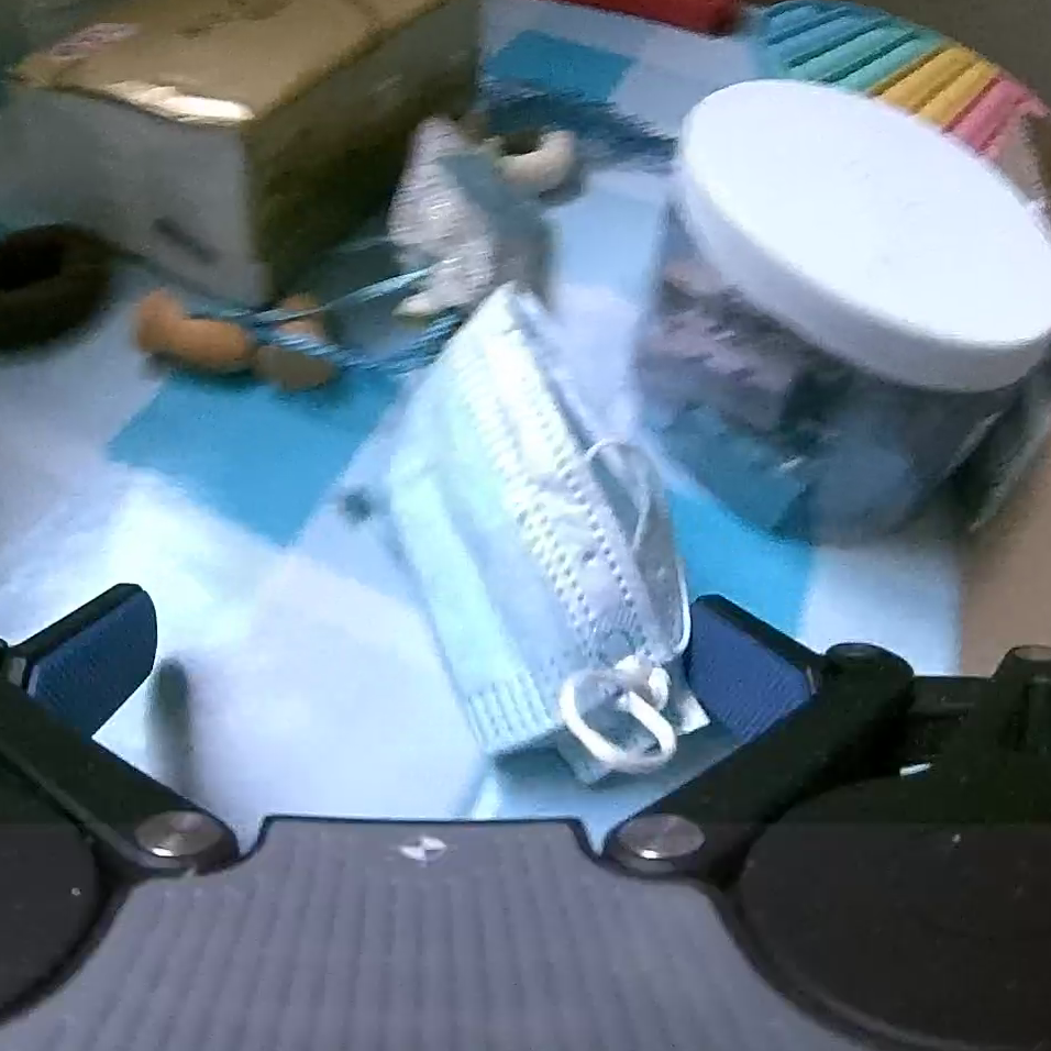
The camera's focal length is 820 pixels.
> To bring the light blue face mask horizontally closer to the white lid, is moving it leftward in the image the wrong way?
yes
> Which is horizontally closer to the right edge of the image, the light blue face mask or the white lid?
the white lid
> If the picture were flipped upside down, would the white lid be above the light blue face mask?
no
